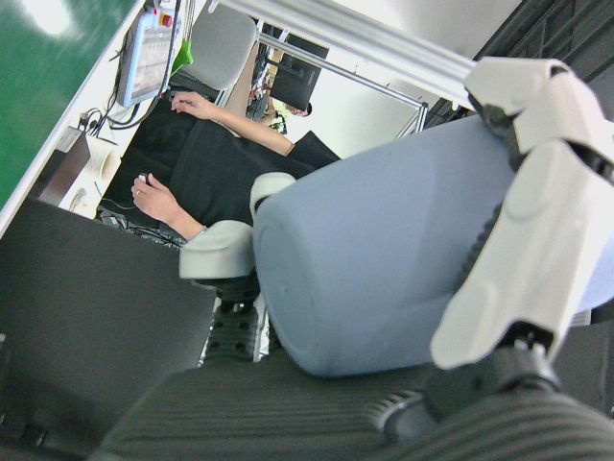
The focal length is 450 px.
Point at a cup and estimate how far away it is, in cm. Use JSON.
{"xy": [384, 279], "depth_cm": 9.8}
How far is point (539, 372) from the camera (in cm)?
6.3
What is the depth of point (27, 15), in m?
0.229
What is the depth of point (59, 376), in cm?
55.5
